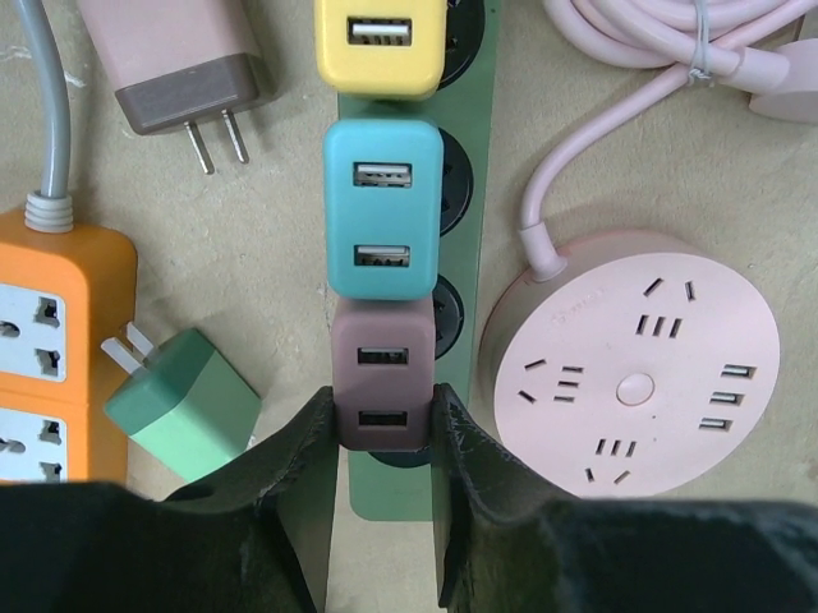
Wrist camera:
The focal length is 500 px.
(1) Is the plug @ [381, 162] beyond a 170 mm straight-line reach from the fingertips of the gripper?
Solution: No
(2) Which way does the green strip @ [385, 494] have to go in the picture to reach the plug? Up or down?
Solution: up
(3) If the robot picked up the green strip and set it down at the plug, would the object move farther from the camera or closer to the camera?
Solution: closer
